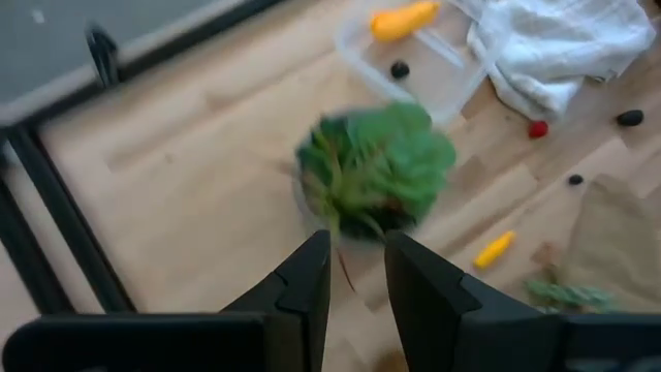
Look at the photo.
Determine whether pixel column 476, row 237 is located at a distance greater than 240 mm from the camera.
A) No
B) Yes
B
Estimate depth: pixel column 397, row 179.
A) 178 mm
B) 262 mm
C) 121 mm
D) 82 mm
B
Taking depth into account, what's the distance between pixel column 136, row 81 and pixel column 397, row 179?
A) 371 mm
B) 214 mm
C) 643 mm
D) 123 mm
A
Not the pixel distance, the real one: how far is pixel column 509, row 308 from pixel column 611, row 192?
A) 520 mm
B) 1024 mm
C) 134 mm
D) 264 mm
A
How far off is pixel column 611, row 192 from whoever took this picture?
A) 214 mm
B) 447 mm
B
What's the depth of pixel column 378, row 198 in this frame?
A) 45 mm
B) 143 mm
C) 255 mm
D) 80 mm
C
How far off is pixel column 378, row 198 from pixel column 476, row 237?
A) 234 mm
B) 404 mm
A
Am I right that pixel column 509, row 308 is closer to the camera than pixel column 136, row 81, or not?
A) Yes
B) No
A
